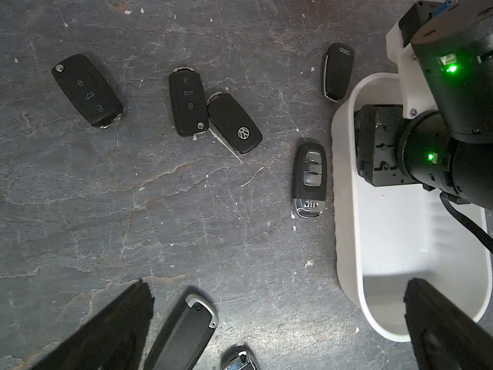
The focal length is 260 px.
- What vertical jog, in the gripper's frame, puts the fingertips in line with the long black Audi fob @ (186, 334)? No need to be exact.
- Down 0.16 m
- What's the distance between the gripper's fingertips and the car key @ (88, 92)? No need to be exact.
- 0.25 m
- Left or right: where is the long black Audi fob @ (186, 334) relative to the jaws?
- Left
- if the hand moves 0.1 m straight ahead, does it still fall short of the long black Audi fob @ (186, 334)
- No
